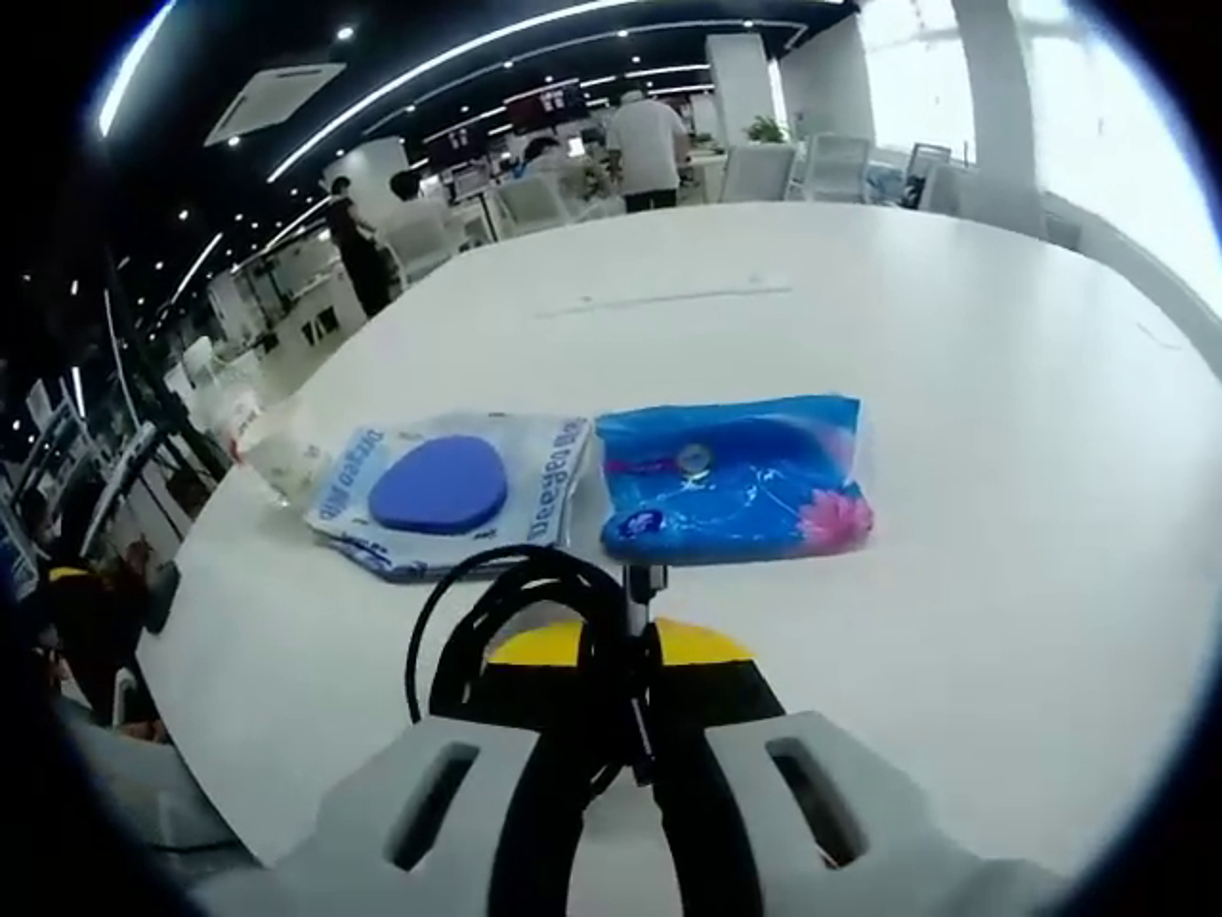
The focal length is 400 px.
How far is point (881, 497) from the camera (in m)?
0.178
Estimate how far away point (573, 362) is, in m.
0.343
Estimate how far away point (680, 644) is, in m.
0.095
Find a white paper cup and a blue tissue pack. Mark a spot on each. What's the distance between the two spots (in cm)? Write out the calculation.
White paper cup: pixel (277, 447), depth ≈ 22.0 cm
Blue tissue pack: pixel (711, 482), depth ≈ 19.1 cm
Offset in the image plane ≈ 29.7 cm
Depth offset = 22.0 − 19.1 = 2.9 cm
Distance = √(offset in the image plane² + depth offset²) = √(29.7² + 2.9²) = 29.8 cm
